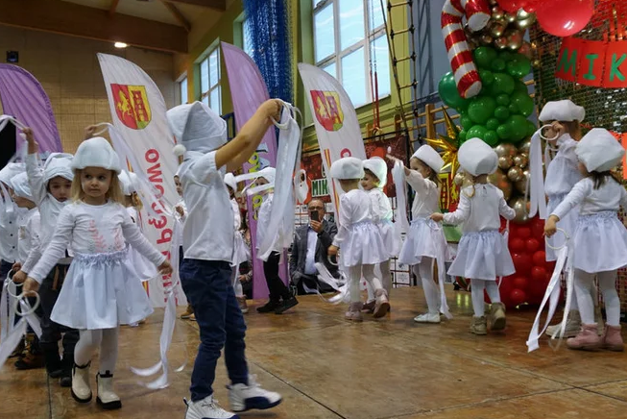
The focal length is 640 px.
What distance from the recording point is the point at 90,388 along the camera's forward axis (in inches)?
141

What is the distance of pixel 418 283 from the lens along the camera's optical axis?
8593 millimetres

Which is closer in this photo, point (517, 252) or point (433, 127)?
point (517, 252)

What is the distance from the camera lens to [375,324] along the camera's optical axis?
556 centimetres

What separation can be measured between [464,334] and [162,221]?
3.63 m

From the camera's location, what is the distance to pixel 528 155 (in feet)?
18.7

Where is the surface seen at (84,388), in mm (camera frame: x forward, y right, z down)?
(3360, -1224, 958)

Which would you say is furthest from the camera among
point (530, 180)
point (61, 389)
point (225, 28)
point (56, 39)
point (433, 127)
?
point (56, 39)

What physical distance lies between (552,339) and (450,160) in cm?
245

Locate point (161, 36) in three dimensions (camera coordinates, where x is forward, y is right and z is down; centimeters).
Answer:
(1780, -432, -493)

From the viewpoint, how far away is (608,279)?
4.16 meters

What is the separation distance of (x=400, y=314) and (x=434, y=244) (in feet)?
2.95

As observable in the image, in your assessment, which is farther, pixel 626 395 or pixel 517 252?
pixel 517 252

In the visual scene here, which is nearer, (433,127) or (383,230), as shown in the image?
(383,230)

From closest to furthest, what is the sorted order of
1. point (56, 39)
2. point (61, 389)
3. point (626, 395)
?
point (626, 395) < point (61, 389) < point (56, 39)

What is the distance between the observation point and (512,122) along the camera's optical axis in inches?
226

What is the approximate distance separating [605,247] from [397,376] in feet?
5.06

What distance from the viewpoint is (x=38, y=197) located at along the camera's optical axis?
3.94 metres

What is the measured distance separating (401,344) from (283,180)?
1.99m

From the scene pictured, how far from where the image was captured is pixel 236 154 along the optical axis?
2789 millimetres

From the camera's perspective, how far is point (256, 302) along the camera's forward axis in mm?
7945

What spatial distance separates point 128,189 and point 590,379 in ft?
12.5

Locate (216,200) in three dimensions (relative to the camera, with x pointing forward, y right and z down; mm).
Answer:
(2861, -440, -42)
